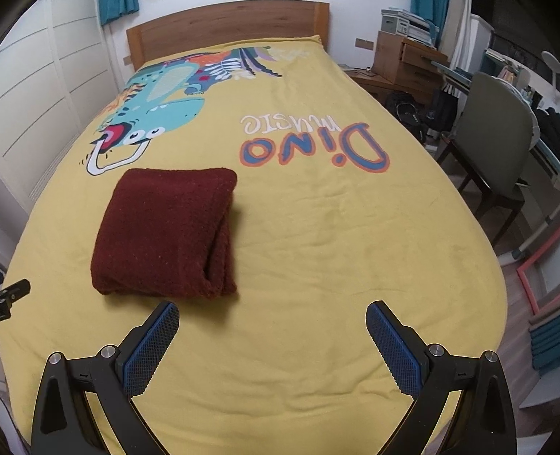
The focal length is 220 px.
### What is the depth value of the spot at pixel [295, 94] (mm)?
Approximately 728 mm

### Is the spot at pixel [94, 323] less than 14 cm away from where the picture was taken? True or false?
False

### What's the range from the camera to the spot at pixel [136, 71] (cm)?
Approximately 118.2 cm

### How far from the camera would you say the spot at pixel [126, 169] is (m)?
Approximately 0.464 m

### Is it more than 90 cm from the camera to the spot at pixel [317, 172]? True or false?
False

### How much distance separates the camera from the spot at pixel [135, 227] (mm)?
Approximately 289 mm

